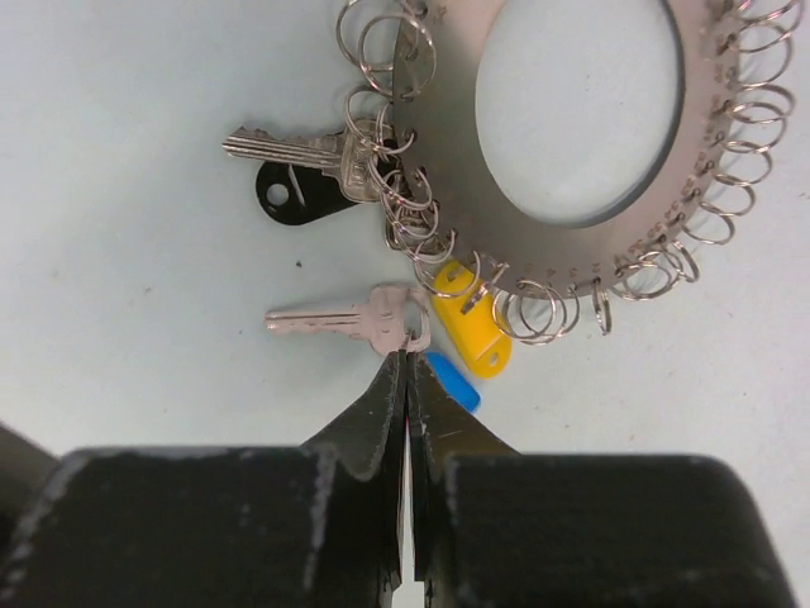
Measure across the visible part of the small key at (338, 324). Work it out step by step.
Real size ≈ 5.2 cm
Edge pixels: (273, 330), (428, 317)
Size in the image = √((428 - 273)² + (330 - 317)²) = 156 px
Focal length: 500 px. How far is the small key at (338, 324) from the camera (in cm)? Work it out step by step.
Distance = focal length · real size / size in the image = 500 · 5.2 / 156 = 16.7 cm
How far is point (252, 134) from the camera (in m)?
0.139
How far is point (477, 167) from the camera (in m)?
0.162
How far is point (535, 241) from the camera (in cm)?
17.7
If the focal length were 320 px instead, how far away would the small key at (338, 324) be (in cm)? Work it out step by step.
Distance = focal length · real size / size in the image = 320 · 5.2 / 156 = 10.7 cm
